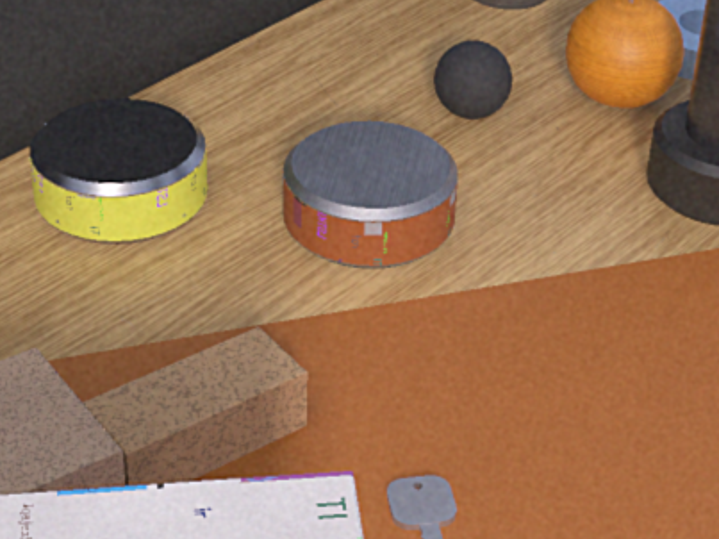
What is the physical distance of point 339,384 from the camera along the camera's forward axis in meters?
0.725

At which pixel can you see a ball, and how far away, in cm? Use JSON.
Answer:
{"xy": [473, 79], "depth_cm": 87.3}

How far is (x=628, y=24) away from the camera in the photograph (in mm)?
878

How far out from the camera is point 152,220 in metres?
0.796

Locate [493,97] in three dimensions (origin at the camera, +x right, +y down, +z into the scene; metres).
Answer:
(0.071, -0.092, 0.879)

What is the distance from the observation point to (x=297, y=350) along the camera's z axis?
74.3 centimetres

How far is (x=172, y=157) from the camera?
0.801 m

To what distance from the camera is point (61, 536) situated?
43.3cm

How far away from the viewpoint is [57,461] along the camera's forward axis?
2.054 feet

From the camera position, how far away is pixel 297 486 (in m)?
0.449

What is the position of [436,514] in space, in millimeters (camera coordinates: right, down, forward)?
(31, 97, 659)

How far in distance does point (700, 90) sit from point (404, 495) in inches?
10.79

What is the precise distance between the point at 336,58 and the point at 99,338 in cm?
27.5

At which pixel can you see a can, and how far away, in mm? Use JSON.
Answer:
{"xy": [118, 170], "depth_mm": 791}
